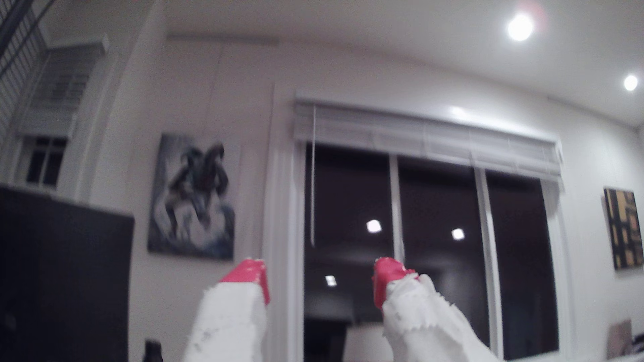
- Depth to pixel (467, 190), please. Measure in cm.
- 208 cm
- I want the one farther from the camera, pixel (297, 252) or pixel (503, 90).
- pixel (503, 90)
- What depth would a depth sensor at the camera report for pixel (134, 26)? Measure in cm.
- 170 cm
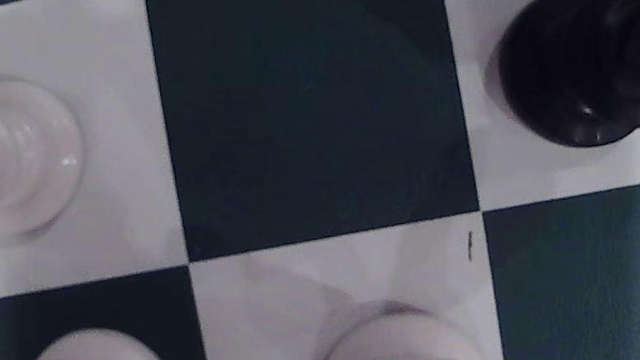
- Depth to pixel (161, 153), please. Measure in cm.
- 13 cm
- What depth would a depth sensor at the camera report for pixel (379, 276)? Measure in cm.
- 13 cm
